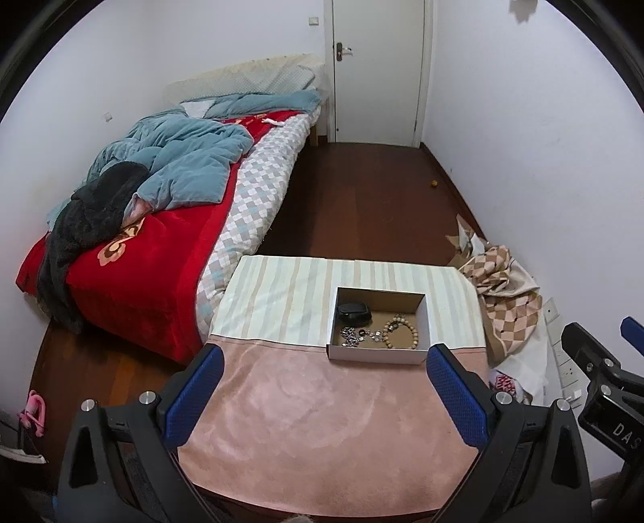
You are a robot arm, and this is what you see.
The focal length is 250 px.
quick q: the spot at (114, 289) under 10 inches from the cam?
=> No
Given the spot at (151, 128) and the desk at (322, 435), return the one farther from the camera. If something is missing from the image, reply 'not visible'.
=> spot at (151, 128)
